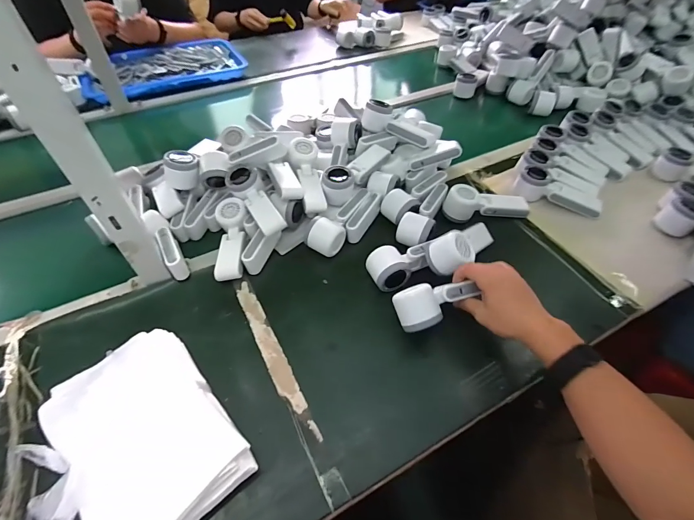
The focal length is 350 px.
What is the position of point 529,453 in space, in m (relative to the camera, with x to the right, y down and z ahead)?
(0.327, 0.346, 0.631)

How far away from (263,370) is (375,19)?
144.1 cm

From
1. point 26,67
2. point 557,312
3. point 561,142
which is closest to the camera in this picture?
point 26,67

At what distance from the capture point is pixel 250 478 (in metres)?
0.394

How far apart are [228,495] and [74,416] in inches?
7.87

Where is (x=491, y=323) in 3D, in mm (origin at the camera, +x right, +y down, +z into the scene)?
(188, 83, 459)

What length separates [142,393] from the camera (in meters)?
0.425

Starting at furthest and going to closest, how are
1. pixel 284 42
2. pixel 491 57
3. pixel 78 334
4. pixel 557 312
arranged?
pixel 284 42, pixel 491 57, pixel 557 312, pixel 78 334

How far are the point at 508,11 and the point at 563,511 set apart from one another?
1456 mm

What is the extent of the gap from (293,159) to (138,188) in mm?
313

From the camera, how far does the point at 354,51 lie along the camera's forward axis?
129.8 centimetres

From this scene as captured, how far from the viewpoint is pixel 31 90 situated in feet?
1.133

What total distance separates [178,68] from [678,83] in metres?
1.358

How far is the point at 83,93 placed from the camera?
98.4 cm

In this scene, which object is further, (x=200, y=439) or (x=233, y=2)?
(x=233, y=2)

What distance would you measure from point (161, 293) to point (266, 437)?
0.281m

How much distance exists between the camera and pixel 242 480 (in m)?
0.380

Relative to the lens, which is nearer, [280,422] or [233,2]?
[280,422]

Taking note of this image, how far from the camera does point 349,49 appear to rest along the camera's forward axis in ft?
4.286

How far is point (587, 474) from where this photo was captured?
0.533 metres

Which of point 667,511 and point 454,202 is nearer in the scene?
point 667,511

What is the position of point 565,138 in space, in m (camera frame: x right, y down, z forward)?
(0.485, -0.270, 0.782)

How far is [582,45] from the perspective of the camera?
99.2 centimetres
